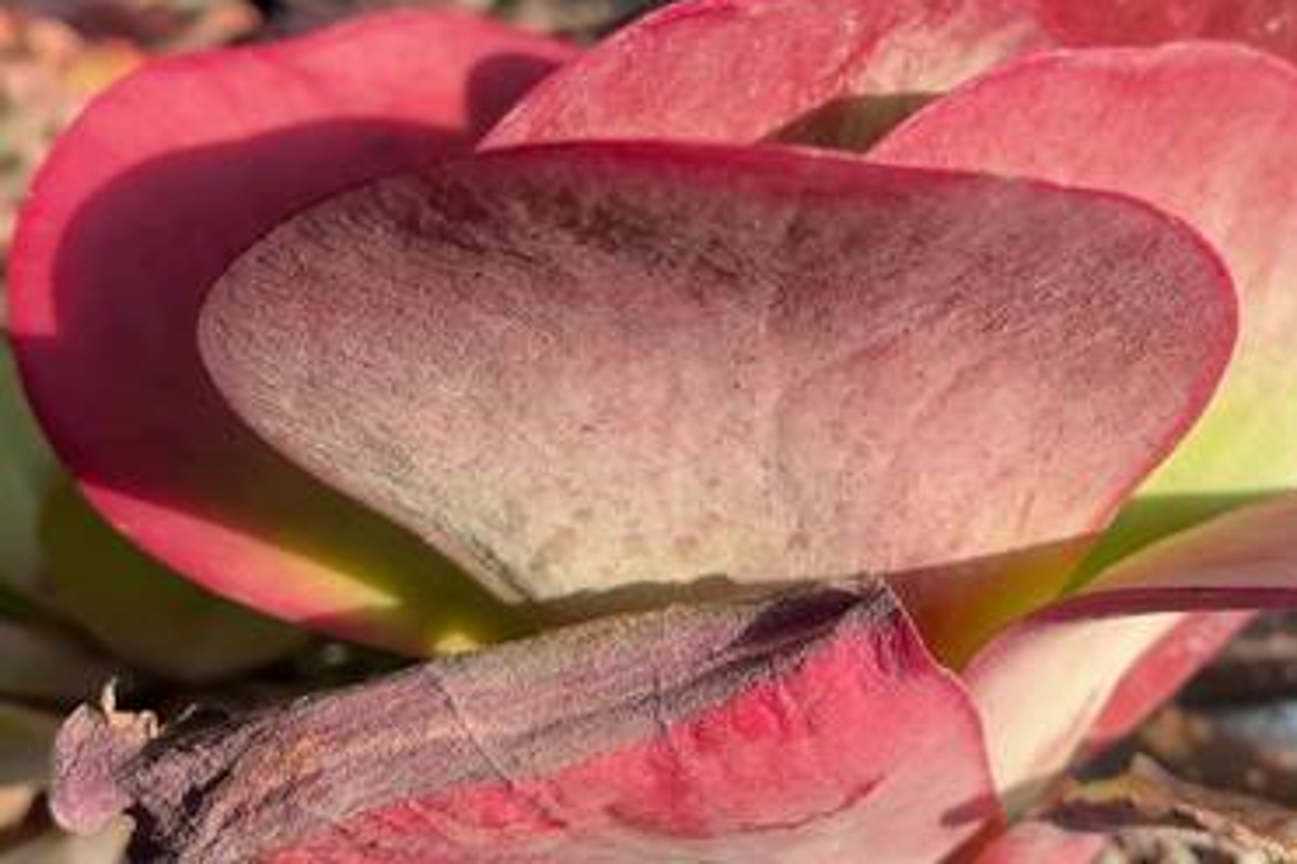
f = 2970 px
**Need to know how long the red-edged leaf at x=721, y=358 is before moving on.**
It comes to about 107 mm.

